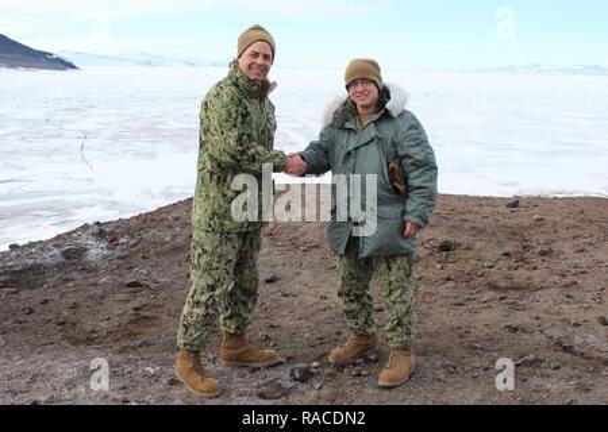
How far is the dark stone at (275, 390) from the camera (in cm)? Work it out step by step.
Opposite edges: (256, 389), (294, 387)
Physical span ≈ 21.2 cm
Apparent span = √((294 − 256)² + (389 − 387)²) = 38 px
Focal length ≈ 730 px
Depth = focal length × physical span ÷ apparent span = 730 × 21.2 ÷ 38 = 407.3 cm
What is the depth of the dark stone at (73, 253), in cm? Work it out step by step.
Opposite edges: (61, 255), (86, 250)
Physical span ≈ 27.5 cm
Apparent span = √((86 − 61)² + (255 − 250)²) = 25 px
Depth = focal length × physical span ÷ apparent span = 730 × 27.5 ÷ 25 = 803.0 cm
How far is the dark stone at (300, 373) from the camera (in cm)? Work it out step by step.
Opposite edges: (289, 373), (313, 373)
Physical span ≈ 14.2 cm
Apparent span = 313 − 289 = 24 px
Depth = focal length × physical span ÷ apparent span = 730 × 14.2 ÷ 24 = 431.9 cm
